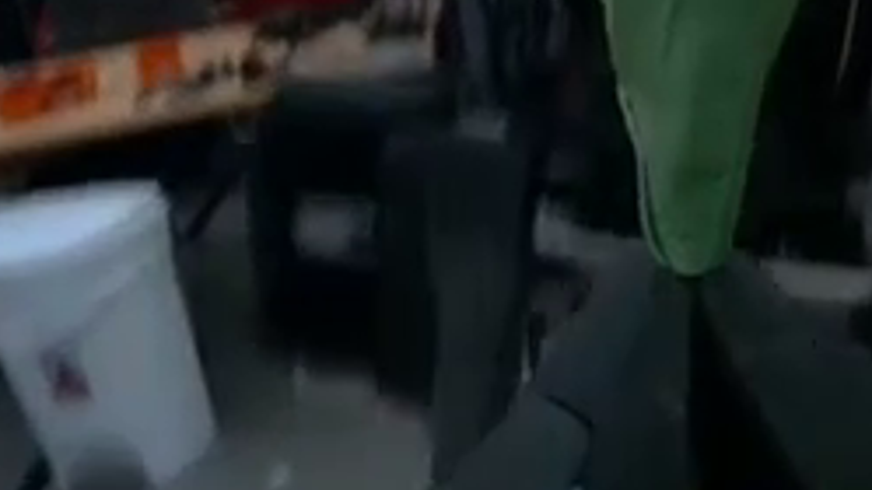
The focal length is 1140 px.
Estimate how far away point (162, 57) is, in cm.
286.8
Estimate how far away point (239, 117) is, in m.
2.471
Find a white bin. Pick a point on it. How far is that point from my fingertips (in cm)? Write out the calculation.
Where the fingertips would meet: pixel (704, 310), depth ≈ 11.0 cm
White bin: pixel (57, 257), depth ≈ 226.4 cm
Ahead = object depth - fingertip depth = 226.4 - 11.0 = 215.4 cm
Right of the fingertips ≈ -109.5 cm
Down from the fingertips ≈ 27.1 cm
Distance = sqrt(ahead^2 + right^2 + down^2) = sqrt(215.4^2 + (-109.5)^2 + 27.1^2) = 243.1 cm
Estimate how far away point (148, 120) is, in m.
2.495
